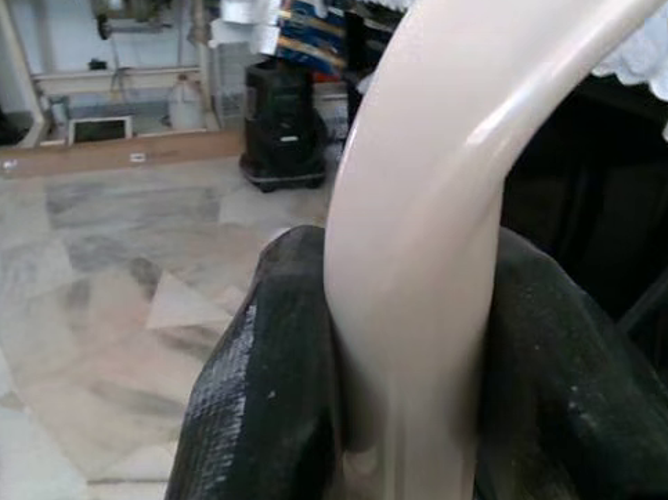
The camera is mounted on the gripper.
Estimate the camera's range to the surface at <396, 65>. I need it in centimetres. 6.4 centimetres
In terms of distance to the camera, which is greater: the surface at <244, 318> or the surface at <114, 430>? The surface at <114, 430>
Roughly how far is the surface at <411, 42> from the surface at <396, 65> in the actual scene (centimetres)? 0.3 centimetres
